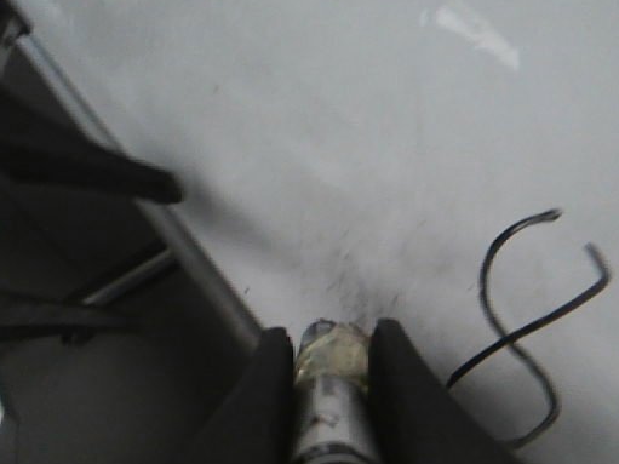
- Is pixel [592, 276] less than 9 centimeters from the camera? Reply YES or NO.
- NO
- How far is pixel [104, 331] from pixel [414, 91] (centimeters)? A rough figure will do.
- 15 centimeters
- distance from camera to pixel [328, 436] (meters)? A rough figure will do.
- 0.08 meters
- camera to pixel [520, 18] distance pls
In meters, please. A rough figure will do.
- 0.21 meters
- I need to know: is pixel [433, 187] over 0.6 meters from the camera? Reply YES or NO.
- NO
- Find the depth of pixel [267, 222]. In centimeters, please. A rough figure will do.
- 32 centimeters
